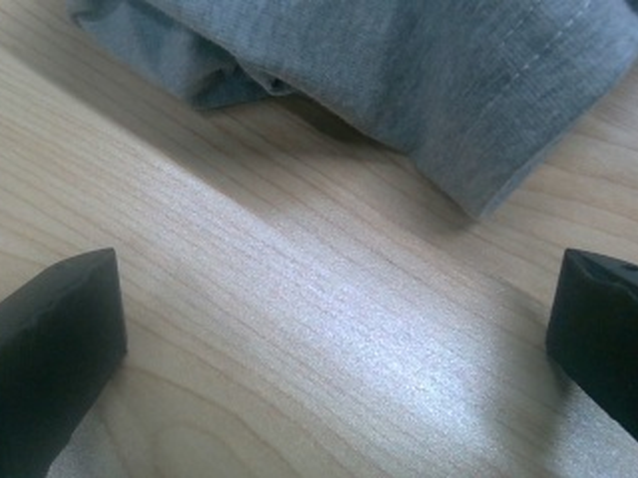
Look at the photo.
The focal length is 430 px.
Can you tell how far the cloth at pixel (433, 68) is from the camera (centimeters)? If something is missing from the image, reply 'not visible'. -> 9.6
